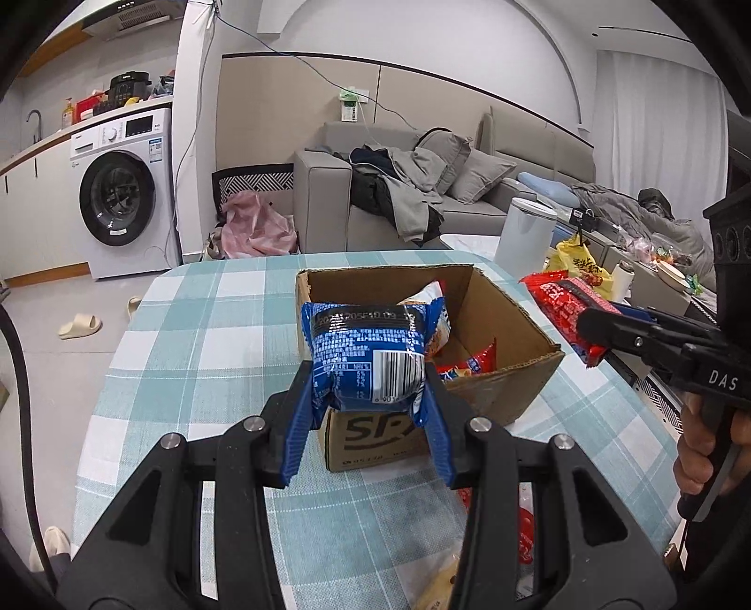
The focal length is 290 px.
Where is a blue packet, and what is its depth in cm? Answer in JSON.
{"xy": [369, 350], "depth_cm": 11.4}
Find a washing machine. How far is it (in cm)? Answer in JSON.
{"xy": [144, 219], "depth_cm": 129.0}
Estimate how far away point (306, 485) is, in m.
0.239
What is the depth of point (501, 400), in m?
0.255
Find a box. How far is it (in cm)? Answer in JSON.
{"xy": [483, 314], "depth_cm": 37.7}
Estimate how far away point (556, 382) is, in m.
0.386
